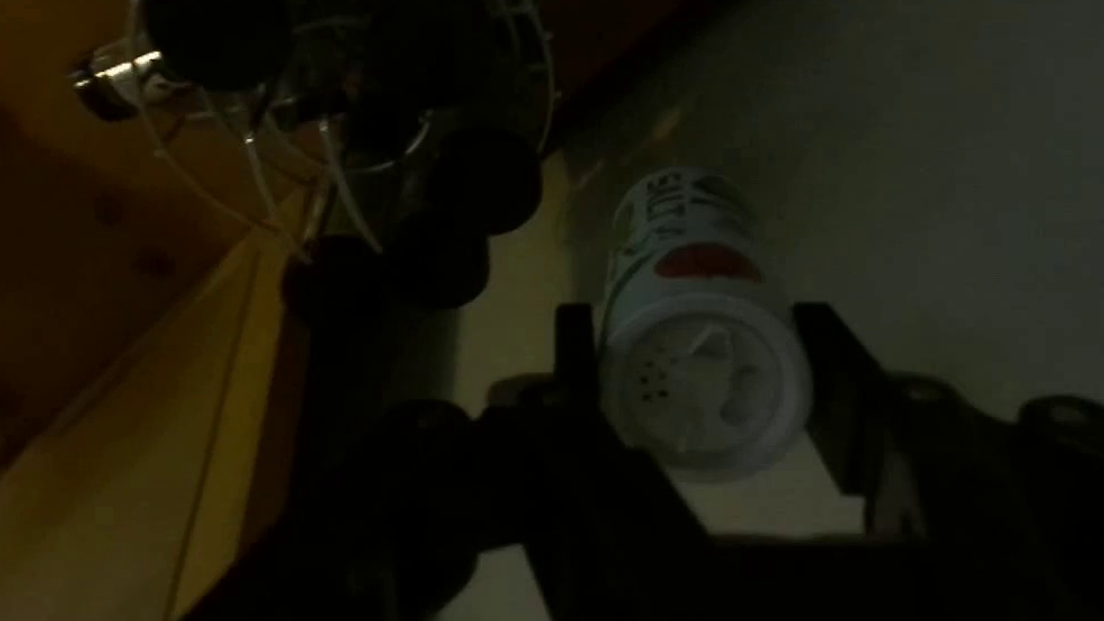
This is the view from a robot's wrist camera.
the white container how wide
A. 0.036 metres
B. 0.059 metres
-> A
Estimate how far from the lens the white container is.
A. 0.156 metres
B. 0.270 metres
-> A
